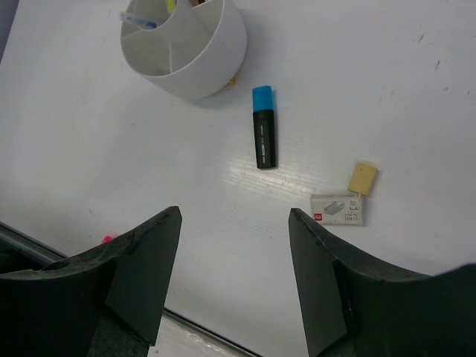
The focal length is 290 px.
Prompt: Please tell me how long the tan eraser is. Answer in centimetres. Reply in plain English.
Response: Roughly 3.2 centimetres.

